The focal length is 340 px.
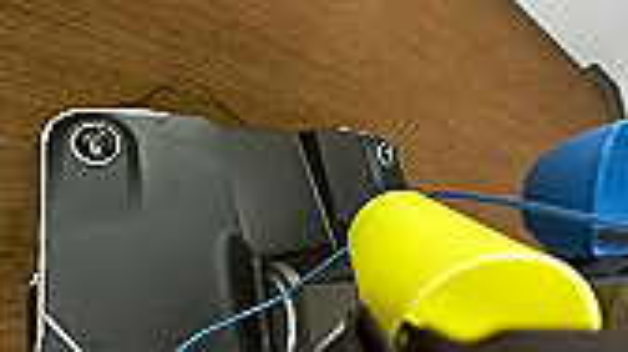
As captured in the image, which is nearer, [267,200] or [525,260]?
[525,260]

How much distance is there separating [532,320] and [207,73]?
2.510ft

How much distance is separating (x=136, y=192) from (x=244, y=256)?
0.162m

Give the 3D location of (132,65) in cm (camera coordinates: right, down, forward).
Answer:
(-36.9, -22.5, 69.0)

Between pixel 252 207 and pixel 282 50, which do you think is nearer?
pixel 252 207

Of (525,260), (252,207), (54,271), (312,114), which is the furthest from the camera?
(312,114)

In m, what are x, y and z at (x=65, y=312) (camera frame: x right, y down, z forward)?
(-0.266, 0.146, 0.363)

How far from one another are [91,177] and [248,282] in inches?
9.14

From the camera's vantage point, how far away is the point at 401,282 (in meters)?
0.137

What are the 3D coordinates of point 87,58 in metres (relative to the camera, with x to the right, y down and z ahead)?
(-0.425, -0.222, 0.637)

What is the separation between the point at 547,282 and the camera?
0.139 m

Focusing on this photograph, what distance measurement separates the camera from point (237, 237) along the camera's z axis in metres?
0.469

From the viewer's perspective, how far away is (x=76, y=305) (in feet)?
1.217

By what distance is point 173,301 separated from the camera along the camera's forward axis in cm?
41.5

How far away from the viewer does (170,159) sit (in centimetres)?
47.3

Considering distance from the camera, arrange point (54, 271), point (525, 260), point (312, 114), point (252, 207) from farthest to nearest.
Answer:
1. point (312, 114)
2. point (252, 207)
3. point (54, 271)
4. point (525, 260)

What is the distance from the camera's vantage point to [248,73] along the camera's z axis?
79.4 centimetres

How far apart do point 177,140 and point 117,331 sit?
0.825 ft

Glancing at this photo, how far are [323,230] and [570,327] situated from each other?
494 millimetres

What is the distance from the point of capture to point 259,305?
407 mm

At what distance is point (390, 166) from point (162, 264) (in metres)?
0.504

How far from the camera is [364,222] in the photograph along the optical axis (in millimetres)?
198

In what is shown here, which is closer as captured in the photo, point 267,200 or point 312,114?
point 267,200
